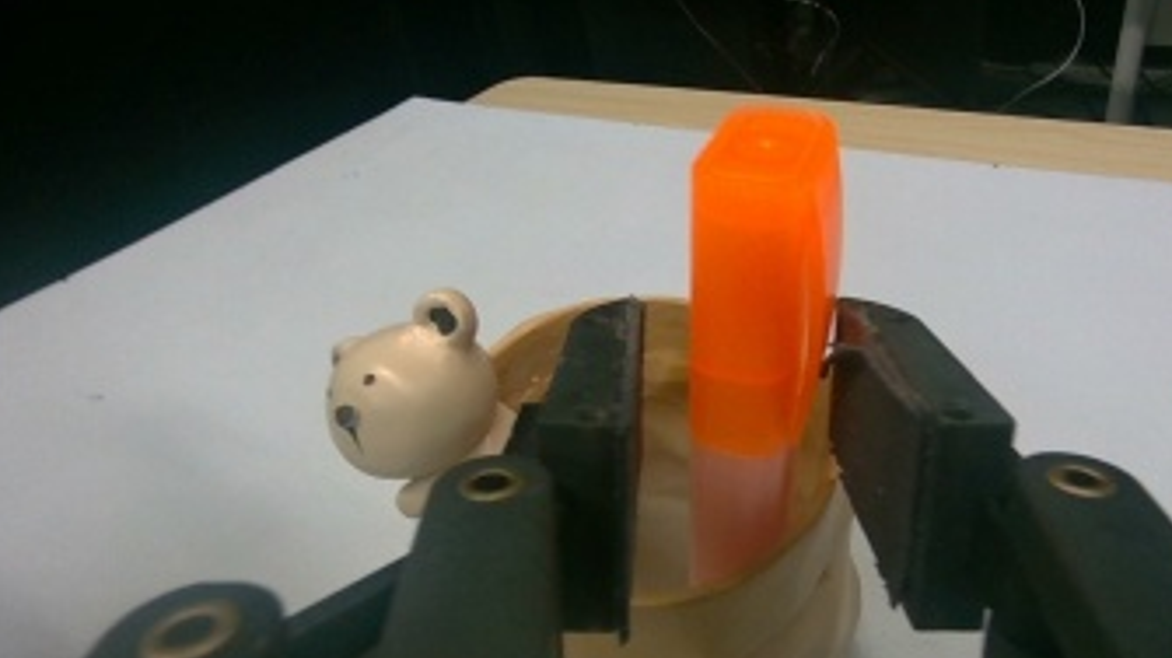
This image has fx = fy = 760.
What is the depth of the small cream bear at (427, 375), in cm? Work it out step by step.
True size: about 2.8 cm
Edges: (347, 460), (477, 323)
Size in pixels = sqrt((477 - 347)^2 + (460 - 323)^2) = 189 px
Distance from the camera = focal length * true size / size in pixels = 760 * 2.8 / 189 = 11.3 cm
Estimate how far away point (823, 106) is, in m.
0.46
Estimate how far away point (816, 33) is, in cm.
186.4
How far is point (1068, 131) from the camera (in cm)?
38.5
